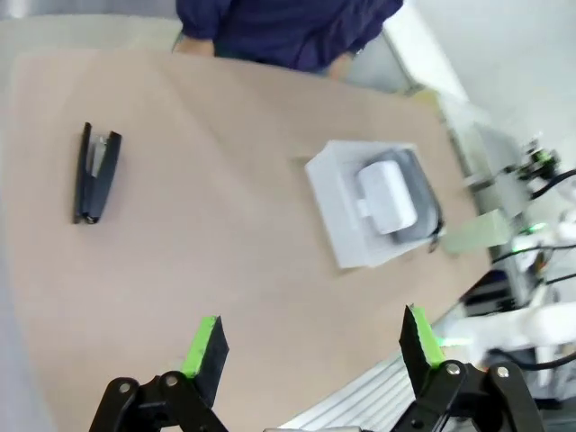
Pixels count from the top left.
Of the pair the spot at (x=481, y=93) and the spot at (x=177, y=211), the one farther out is the spot at (x=481, y=93).
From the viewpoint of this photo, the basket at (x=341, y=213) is 51.9 cm away.
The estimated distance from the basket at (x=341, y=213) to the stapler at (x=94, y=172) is 36.6 cm.
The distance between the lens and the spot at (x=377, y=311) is 56.9 cm.
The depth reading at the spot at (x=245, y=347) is 41.0 cm.
